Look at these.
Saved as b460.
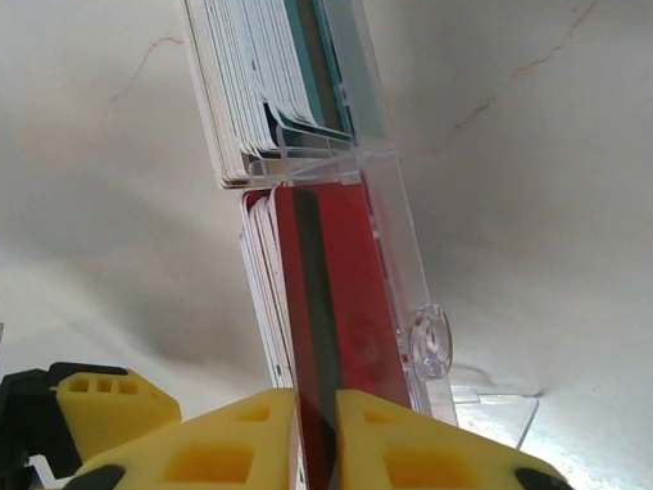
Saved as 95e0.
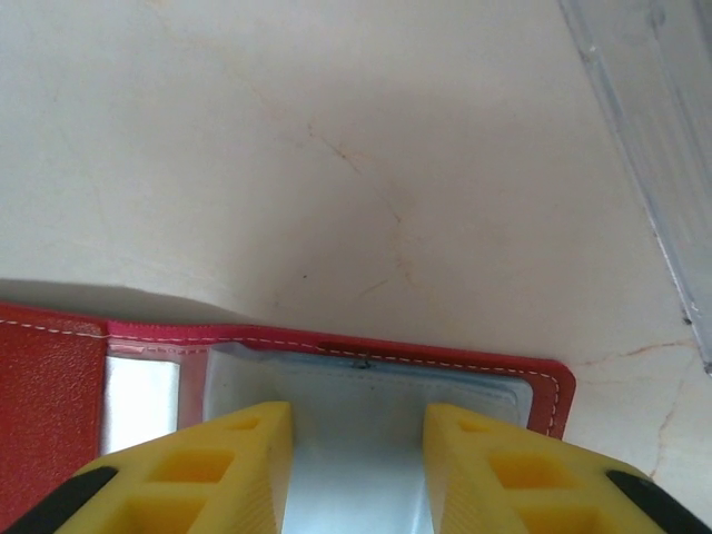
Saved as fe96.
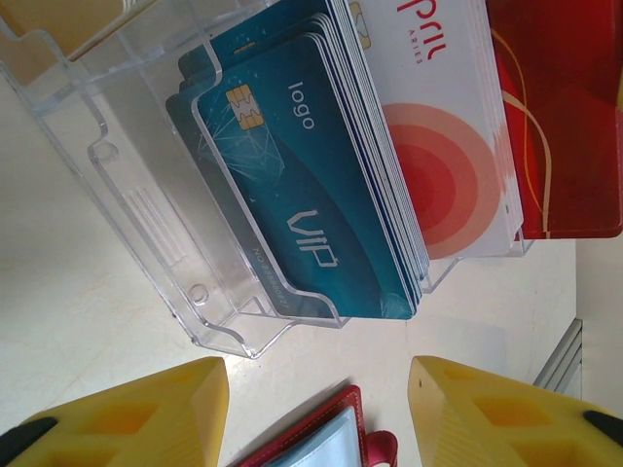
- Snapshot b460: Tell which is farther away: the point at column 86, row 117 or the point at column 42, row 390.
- The point at column 86, row 117.
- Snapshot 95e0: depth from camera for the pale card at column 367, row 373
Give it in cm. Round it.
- Approx. 9cm.
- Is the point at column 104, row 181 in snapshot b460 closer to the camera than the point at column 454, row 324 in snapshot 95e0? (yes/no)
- No.
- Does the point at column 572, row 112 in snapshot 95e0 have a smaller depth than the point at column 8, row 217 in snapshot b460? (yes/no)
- Yes.
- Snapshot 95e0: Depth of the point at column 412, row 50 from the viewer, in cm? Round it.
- Approx. 8cm.
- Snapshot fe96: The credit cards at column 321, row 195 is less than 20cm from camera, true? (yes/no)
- Yes.
